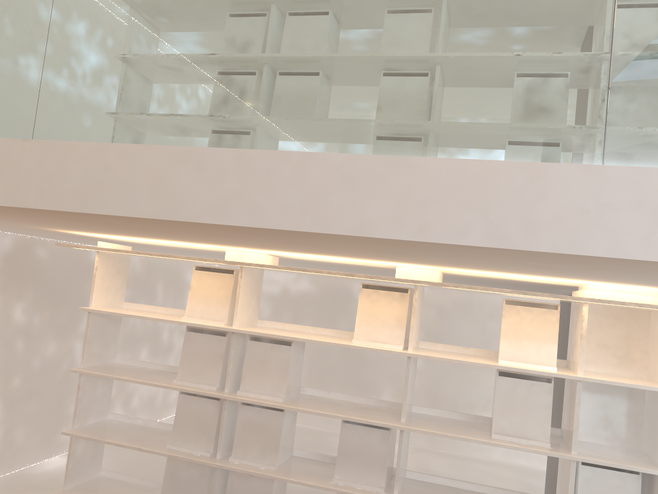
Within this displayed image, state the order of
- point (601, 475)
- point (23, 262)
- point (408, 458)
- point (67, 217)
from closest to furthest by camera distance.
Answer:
1. point (67, 217)
2. point (601, 475)
3. point (23, 262)
4. point (408, 458)

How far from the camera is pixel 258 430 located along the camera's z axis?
2.86m

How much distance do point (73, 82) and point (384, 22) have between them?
107 cm

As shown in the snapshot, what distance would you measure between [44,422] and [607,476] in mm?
4216

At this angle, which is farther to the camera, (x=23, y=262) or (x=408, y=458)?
(x=408, y=458)

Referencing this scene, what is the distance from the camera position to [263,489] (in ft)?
9.29

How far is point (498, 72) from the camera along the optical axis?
1572mm

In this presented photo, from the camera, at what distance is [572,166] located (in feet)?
4.57

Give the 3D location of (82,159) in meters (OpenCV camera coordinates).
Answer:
(-0.77, -0.27, 1.77)

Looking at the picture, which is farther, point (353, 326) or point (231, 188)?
point (353, 326)

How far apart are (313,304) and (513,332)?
462 centimetres

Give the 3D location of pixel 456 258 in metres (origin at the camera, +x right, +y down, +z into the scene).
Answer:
(0.43, 0.04, 1.92)

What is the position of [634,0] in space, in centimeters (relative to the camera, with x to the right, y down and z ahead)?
(80, -65, 150)

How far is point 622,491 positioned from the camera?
242 cm

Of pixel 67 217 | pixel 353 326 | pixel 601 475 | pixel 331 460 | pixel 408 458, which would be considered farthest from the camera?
pixel 353 326

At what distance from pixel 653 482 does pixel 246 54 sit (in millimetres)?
2360

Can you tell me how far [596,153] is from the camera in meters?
1.48

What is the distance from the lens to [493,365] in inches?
97.8

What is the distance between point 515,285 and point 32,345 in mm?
3660

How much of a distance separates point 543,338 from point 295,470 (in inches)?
53.0

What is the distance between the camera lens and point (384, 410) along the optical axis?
9.47 ft

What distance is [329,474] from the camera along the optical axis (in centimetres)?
281

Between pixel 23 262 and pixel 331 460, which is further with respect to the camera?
pixel 23 262
